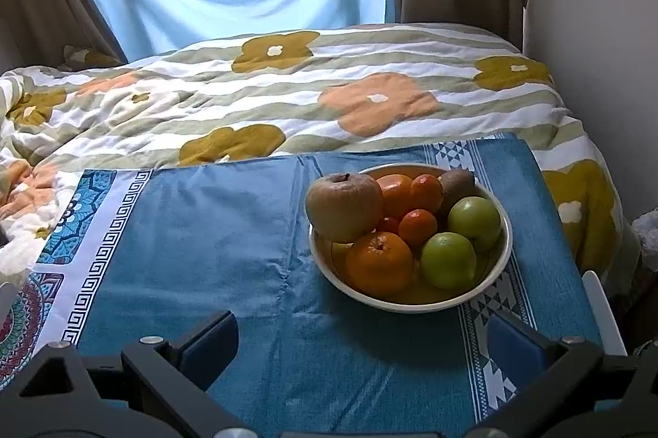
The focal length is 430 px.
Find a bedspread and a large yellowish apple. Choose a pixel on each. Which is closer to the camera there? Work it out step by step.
Bedspread: pixel (389, 86), depth ≈ 107.5 cm
Large yellowish apple: pixel (342, 202), depth ≈ 38.2 cm
Comparison: 38.2 < 107.5
Closer: large yellowish apple
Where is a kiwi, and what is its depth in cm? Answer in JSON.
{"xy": [456, 182], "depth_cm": 43.6}
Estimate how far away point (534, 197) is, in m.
0.476
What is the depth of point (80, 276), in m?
0.435
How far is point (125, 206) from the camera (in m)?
0.522
